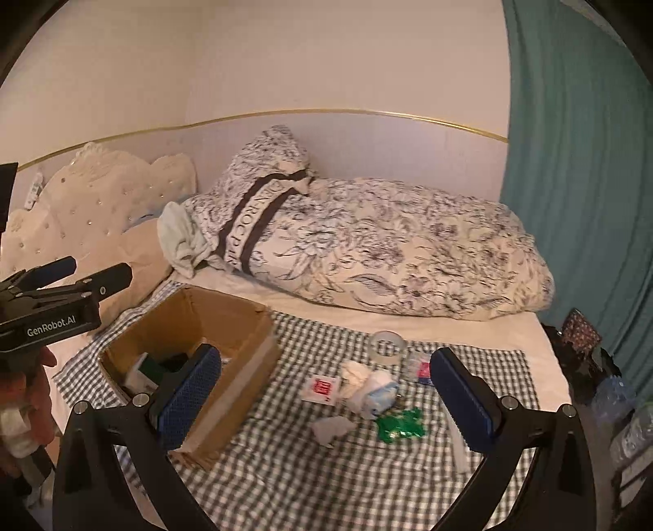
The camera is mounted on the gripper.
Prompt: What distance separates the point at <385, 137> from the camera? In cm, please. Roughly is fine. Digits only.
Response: 112

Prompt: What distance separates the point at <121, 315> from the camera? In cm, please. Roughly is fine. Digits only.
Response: 53

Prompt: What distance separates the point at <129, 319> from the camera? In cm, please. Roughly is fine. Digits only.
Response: 53

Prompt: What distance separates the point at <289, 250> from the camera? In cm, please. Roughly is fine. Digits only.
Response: 66

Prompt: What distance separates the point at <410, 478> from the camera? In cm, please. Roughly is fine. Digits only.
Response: 28

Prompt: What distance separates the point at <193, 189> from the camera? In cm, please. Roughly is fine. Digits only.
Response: 160

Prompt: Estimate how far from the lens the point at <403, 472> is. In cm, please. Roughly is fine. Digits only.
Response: 29

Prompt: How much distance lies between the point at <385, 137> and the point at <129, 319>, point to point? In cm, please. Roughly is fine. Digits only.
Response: 131

